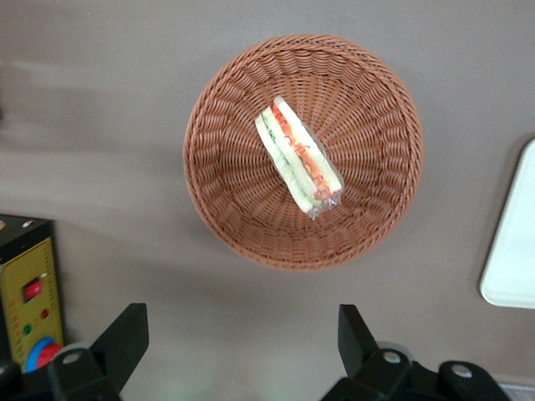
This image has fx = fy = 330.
How far forward is the basket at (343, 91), measured from the fingertips along where the gripper points in mm?
Roughly 272 mm ahead of the tips.
Side offset from my fingertips to the basket in mm?
106 mm to the right to line up with the basket.
